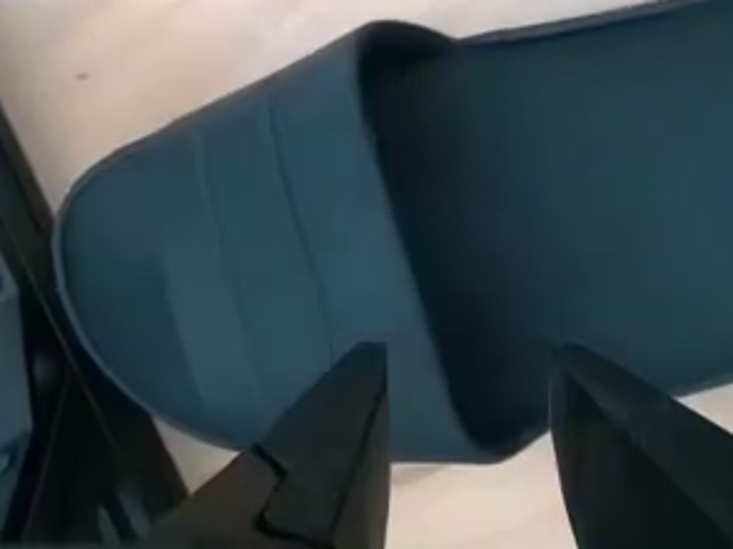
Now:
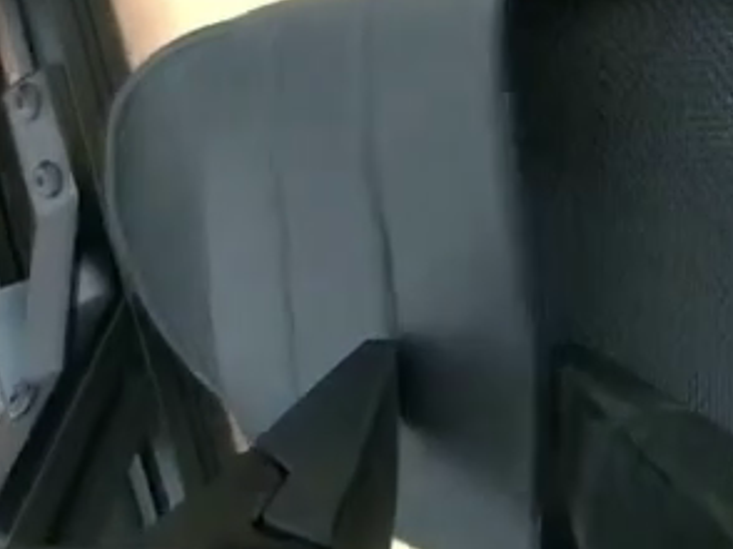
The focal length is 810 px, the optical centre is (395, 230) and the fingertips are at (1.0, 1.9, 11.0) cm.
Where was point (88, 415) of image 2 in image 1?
[59, 471]
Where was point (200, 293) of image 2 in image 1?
[170, 339]
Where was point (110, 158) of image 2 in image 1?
[57, 254]
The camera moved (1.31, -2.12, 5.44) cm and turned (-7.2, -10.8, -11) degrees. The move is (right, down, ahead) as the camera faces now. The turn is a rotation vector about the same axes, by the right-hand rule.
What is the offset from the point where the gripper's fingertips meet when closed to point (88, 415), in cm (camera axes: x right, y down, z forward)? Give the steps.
Same point in image 1: (59, 471)
Lens distortion: small
With the camera's turn undone = (59, 471) rotated by (7.2, 10.8, 11) degrees = (205, 305)
Parallax in x = 205 − 88 = 117 px
Pixels from centre = 205 − 395 = -190 px
Depth = (focal length × move right − pixels from centre × move ahead) / parallax = (810 × 1.31 − (-190) × 5.44) / 117 = (1061.1 − (-1033.6)) / 117 = 2094.7 / 117 = 17.9 cm
Right of the camera = (x − centre x) × depth / focal length = (88 − 395) × 17.9 / 810 = -6.8 cm
Down from the camera = (y − centre y) × depth / focal length = (415 − 230) × 17.9 / 810 = 4.1 cm
Offset = (right, down, depth) − fingertips = (-6.8, 4.1, 17.9) − (1.0, 1.9, 11.0) = (-7.8, 2.2, 6.9) cm
Would the fingertips close on that exact spot? no
